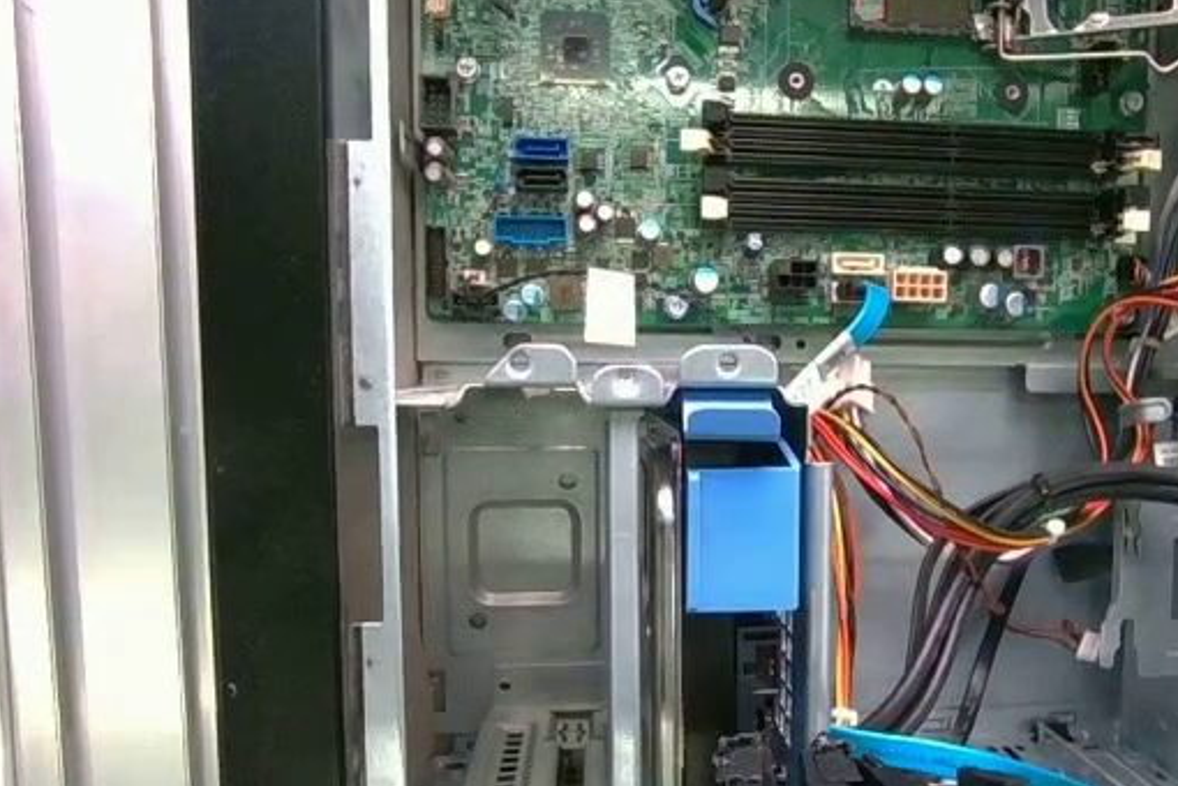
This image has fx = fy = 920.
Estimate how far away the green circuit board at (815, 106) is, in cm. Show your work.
Real span ~ 24.4 cm
Edges: (419, 106), (1144, 106)
Apparent span = 1144 - 419 = 725 px
Depth = focal length * real span / apparent span = 920 * 24.4 / 725 = 31.0 cm
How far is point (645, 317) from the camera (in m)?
0.30
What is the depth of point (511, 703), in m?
0.32
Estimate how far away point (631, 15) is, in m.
0.29
